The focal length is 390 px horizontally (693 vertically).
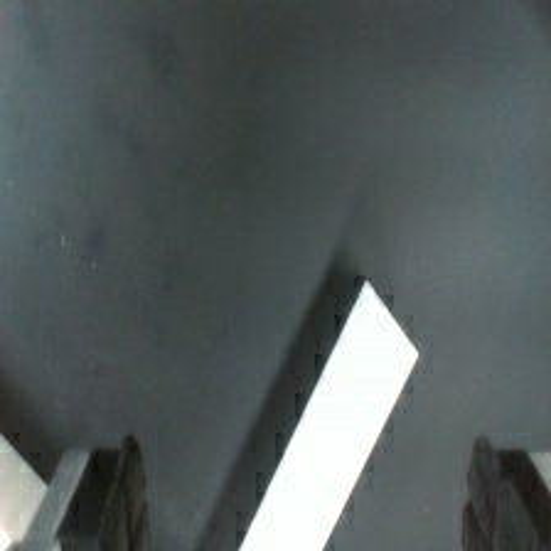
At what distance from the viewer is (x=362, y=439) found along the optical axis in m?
0.21

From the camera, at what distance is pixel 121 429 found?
0.678 ft

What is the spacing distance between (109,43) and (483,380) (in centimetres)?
21.6

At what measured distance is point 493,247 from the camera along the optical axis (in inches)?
8.12

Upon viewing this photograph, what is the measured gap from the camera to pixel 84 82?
0.608 ft

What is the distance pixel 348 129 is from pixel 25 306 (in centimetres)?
17.0

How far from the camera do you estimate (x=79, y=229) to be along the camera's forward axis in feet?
0.63

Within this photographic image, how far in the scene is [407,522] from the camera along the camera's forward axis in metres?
0.22

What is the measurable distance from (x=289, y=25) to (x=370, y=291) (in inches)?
3.36

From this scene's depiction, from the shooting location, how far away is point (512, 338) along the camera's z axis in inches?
8.39

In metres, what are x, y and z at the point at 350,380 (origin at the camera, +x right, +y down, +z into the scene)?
(0.037, 0.032, 0.205)

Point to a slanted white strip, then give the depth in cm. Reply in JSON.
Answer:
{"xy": [345, 407], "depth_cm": 20.6}

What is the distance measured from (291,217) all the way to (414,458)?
104mm

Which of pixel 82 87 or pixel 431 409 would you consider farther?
pixel 431 409

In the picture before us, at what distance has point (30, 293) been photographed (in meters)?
0.20

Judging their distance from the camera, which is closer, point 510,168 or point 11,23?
point 11,23

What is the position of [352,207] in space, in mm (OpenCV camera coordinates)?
(38, -18, 199)
